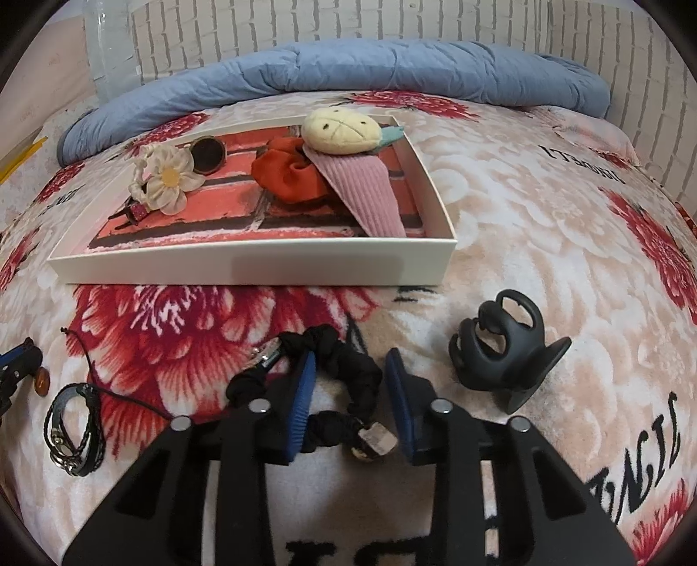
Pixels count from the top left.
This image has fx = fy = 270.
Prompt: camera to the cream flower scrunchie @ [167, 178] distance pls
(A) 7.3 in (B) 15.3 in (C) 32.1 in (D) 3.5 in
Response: (A) 7.3 in

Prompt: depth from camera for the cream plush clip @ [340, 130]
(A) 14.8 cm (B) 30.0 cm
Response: (A) 14.8 cm

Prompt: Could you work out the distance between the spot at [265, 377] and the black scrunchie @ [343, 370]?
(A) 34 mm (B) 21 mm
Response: (A) 34 mm

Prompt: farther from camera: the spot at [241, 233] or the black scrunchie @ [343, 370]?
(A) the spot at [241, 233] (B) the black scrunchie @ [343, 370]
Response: (A) the spot at [241, 233]

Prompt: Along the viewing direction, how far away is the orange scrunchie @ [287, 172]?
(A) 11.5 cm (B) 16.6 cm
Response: (B) 16.6 cm

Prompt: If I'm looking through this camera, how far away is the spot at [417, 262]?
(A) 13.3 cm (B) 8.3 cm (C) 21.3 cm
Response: (A) 13.3 cm

